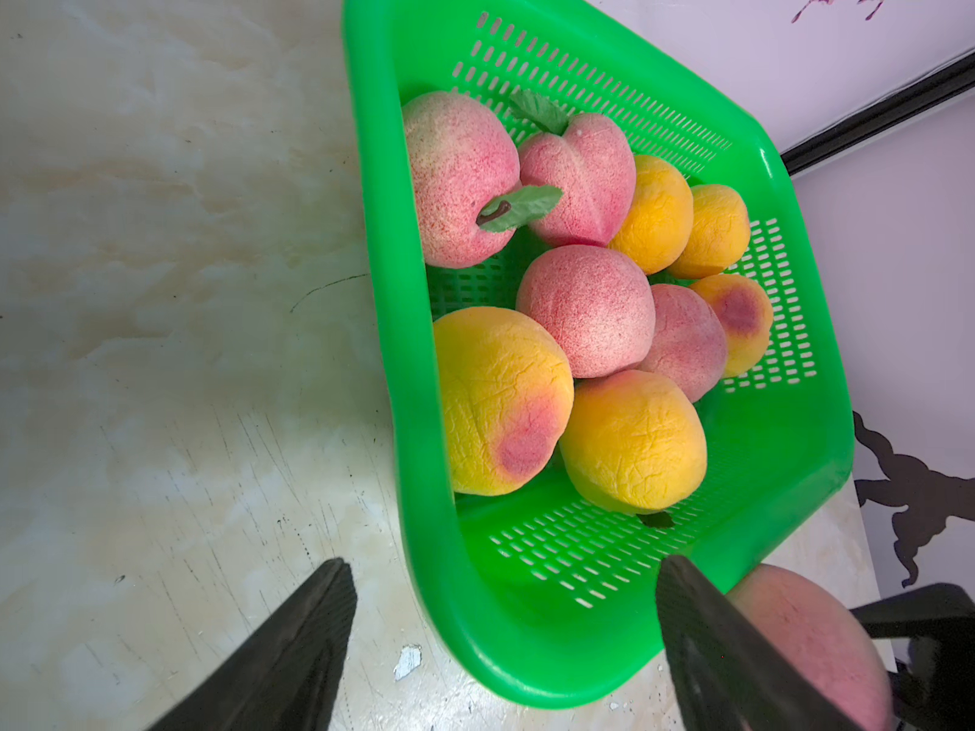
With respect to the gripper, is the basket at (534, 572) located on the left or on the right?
right
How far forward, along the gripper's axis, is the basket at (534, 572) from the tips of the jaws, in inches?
1.8 inches
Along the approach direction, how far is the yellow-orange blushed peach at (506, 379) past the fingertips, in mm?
65 millimeters
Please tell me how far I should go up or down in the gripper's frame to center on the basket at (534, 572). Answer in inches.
2.2 inches down
